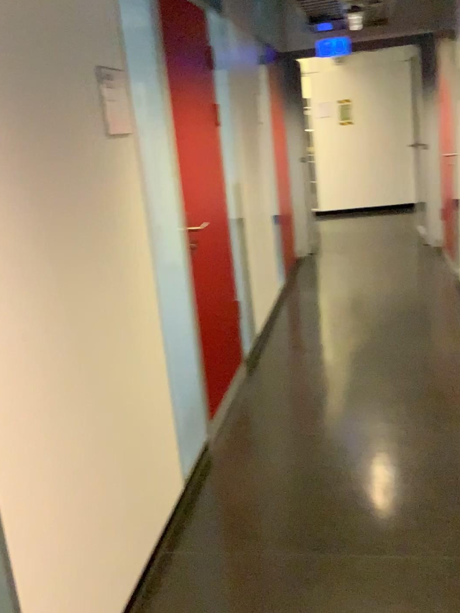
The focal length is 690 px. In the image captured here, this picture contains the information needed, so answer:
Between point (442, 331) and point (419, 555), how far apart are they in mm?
2472

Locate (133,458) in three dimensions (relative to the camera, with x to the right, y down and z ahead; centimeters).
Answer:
(-33, 52, 238)

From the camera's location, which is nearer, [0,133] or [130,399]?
[0,133]

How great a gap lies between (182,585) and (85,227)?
4.01ft

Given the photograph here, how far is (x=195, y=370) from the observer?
3.27m

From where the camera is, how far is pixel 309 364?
429 centimetres

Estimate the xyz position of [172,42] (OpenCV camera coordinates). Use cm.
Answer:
(-27, -122, 320)

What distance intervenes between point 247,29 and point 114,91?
109 inches

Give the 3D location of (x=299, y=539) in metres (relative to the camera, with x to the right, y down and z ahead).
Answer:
(0.25, 0.84, 2.51)

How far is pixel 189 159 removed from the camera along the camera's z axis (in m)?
3.42

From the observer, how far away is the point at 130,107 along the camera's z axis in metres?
2.53

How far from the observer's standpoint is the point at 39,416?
174 cm

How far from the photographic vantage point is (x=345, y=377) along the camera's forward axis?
4.01 m

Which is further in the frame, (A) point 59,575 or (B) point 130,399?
(B) point 130,399

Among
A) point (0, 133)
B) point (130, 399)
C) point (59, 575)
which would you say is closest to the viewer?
point (0, 133)

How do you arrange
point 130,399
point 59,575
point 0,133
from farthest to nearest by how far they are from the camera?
point 130,399
point 59,575
point 0,133

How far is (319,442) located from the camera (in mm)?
3245

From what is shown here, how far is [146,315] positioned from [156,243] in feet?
1.18

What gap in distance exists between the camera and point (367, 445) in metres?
3.15

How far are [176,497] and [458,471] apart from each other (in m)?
1.16

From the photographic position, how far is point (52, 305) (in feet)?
6.06

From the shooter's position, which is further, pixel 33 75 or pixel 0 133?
pixel 33 75

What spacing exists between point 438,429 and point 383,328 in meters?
1.62
